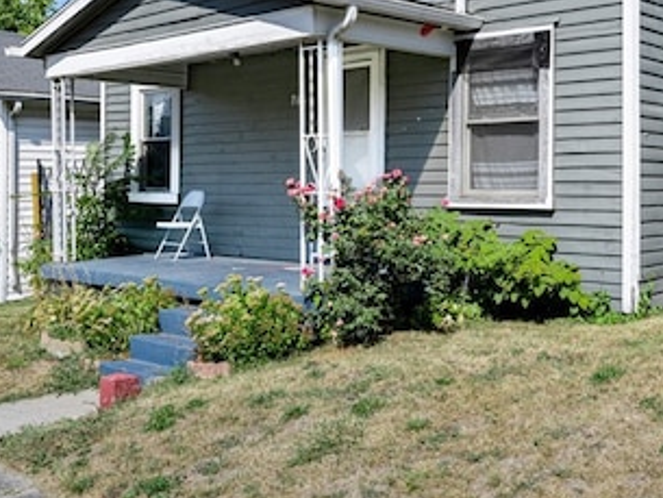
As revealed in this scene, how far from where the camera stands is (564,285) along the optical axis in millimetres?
7742

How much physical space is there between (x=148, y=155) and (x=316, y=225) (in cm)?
560

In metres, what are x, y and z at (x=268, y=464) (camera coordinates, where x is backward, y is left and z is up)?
(-5.25, 0.34, -1.22)

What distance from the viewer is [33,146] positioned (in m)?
15.2

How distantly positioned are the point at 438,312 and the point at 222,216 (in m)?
4.38

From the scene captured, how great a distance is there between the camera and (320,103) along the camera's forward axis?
7.87 m

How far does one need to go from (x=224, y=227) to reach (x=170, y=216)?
1107 mm

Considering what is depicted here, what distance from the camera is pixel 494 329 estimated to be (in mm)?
7603

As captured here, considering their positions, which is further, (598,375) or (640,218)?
(640,218)

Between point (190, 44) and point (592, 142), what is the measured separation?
4080 millimetres

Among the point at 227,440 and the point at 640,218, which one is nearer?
the point at 227,440

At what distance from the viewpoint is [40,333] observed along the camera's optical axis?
997 cm

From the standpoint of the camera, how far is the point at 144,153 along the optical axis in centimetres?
1253

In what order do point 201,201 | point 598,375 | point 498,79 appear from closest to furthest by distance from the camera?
point 598,375, point 498,79, point 201,201

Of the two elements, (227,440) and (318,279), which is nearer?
(227,440)

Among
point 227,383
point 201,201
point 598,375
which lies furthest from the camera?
point 201,201

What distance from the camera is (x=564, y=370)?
5.92 m

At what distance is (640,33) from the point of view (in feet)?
24.7

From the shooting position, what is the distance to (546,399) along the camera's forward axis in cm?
540

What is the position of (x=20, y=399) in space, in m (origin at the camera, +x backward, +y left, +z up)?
(-7.83, 2.54, -1.22)

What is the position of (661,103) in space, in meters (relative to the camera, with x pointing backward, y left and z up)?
(-7.91, -3.07, 1.35)

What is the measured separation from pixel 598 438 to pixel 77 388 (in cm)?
490

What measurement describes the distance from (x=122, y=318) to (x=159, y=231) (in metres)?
3.54
